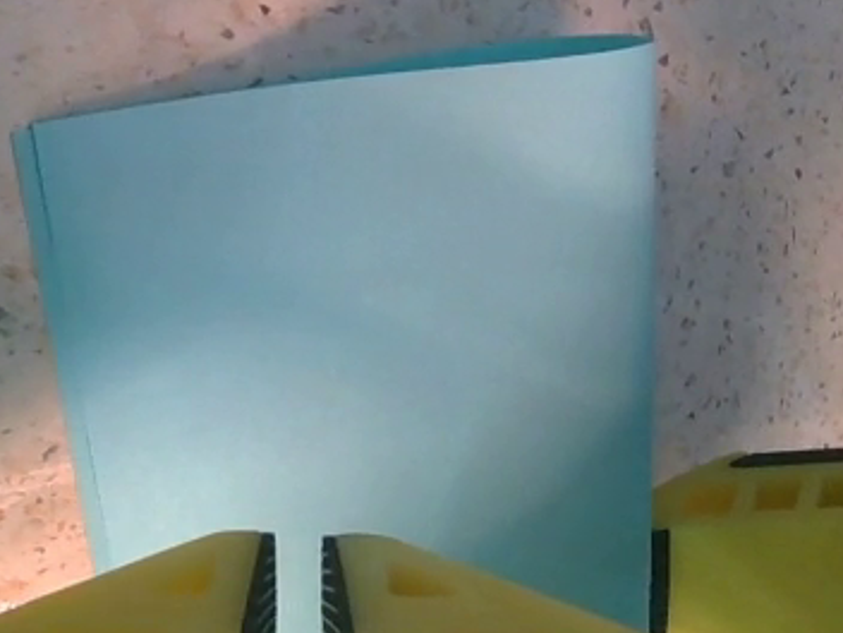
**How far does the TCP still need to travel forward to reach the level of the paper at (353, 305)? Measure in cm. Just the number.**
2.3

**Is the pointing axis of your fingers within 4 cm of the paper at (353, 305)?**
yes

